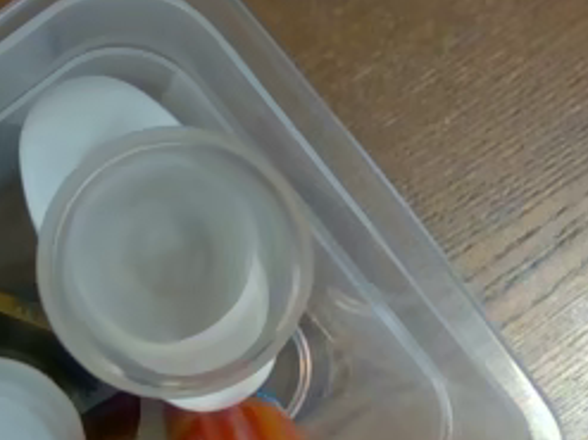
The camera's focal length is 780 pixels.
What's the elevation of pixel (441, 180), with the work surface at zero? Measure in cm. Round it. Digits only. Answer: 0
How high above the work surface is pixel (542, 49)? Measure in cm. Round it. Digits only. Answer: 0
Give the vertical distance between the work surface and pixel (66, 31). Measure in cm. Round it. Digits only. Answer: 10
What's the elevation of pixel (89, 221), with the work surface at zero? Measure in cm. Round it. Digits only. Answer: 12
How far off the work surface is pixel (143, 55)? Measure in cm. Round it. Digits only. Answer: 9
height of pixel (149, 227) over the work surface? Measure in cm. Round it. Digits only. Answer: 12
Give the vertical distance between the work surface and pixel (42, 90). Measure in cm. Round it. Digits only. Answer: 9
